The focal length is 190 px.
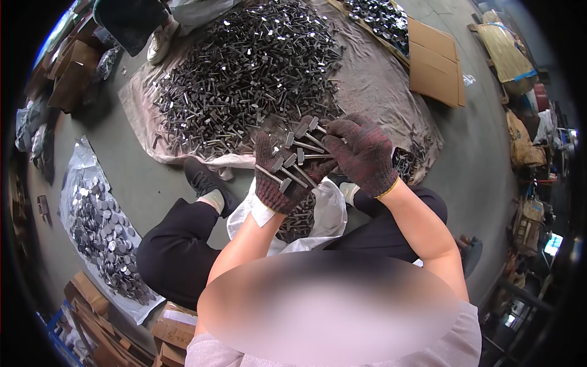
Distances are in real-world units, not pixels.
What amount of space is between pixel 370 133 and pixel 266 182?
17.1cm

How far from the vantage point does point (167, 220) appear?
0.325 m

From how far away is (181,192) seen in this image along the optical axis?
0.643 metres

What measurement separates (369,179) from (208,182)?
475 mm

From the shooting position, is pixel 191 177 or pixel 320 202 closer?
pixel 320 202

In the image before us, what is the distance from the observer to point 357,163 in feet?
0.790

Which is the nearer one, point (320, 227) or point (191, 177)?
point (320, 227)

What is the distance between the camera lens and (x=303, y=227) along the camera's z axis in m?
0.576

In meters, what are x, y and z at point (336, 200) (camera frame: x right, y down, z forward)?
(0.089, 0.031, 0.410)

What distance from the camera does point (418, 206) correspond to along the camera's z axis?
24.8 cm

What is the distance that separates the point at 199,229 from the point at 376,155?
1.209 ft

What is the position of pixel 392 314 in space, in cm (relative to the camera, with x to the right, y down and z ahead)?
(13.5, 18.0, 19.2)

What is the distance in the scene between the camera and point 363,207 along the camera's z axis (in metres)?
0.507

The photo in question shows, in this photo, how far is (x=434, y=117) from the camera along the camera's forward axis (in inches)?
28.98

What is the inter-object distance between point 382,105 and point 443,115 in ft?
1.410

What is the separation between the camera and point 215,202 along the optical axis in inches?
19.59

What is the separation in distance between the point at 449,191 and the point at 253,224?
105.0 centimetres

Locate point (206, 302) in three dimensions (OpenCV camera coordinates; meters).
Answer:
(-0.161, 0.207, 0.258)

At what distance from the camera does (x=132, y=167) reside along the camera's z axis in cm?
54.3

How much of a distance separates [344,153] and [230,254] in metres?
0.237
